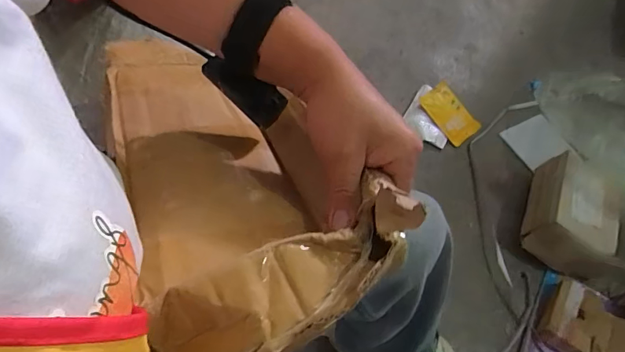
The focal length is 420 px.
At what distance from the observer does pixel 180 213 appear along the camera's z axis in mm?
283

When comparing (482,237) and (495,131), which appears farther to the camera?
(495,131)

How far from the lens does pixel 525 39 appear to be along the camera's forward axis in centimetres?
123.2

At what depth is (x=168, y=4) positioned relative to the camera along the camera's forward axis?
285 millimetres

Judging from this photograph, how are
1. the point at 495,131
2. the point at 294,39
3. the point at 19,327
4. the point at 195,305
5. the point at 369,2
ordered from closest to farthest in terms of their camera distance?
1. the point at 19,327
2. the point at 195,305
3. the point at 294,39
4. the point at 495,131
5. the point at 369,2

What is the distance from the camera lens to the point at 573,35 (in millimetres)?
1388

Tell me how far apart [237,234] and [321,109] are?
9.8cm

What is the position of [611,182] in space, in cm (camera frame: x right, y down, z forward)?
(63.2, 1.4, 89.3)

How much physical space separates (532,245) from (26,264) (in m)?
0.936

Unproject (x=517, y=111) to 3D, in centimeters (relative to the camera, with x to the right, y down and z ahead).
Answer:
(55.2, -17.4, 113.8)

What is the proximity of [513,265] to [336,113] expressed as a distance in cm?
80.5

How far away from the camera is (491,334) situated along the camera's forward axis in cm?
84.4

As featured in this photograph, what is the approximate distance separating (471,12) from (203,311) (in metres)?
1.340

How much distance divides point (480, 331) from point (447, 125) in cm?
49.5

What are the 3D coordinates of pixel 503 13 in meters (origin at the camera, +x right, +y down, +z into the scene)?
(0.579, -0.491, 1.280)

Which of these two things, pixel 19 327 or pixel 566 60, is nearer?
pixel 19 327

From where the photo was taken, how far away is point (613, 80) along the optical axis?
1139mm

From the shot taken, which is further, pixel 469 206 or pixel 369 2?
pixel 369 2

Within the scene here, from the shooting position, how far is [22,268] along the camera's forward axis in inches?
5.76

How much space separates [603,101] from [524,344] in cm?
74.5

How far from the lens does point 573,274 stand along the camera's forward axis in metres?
0.900

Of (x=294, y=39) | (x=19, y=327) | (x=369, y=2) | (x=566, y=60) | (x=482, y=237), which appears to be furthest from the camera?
(x=369, y=2)

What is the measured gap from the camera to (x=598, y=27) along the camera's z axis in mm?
1360
